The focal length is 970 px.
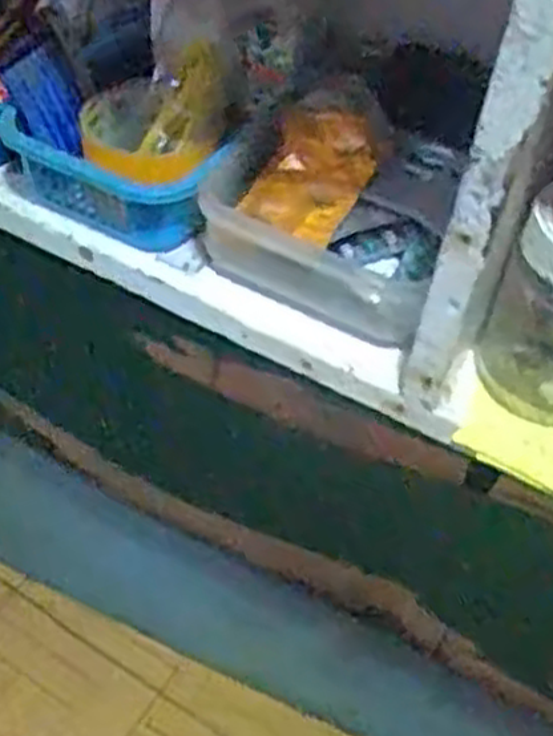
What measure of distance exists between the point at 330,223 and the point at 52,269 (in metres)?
0.48

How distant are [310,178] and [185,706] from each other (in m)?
0.72

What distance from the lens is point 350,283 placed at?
0.49 m

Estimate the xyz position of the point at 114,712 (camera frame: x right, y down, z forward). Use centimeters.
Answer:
(-17.5, 37.2, 103.9)

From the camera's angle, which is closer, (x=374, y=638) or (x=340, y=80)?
(x=340, y=80)

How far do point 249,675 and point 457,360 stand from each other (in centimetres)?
72.0

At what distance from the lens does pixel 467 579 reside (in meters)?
1.06

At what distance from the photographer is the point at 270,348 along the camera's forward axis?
52.5 centimetres

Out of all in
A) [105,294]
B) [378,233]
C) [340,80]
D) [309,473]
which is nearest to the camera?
[378,233]

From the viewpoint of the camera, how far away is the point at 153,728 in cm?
102.9

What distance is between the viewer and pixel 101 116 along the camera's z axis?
1.866ft

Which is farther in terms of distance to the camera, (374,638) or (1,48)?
(374,638)

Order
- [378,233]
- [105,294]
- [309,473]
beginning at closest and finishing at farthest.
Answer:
[378,233]
[105,294]
[309,473]

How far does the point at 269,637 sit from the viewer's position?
111.1cm

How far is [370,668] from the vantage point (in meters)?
1.09

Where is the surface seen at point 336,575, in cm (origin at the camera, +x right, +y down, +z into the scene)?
(6.7, 23.4, 109.7)

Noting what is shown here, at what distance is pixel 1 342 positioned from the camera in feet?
3.34

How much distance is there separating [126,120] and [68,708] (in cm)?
71.3

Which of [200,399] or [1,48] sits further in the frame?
[200,399]

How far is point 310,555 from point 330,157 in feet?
2.17

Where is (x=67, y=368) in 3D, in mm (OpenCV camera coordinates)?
(-230, 1, 1050)

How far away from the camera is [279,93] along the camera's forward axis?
0.57 m

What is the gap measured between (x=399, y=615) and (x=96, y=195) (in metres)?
0.71
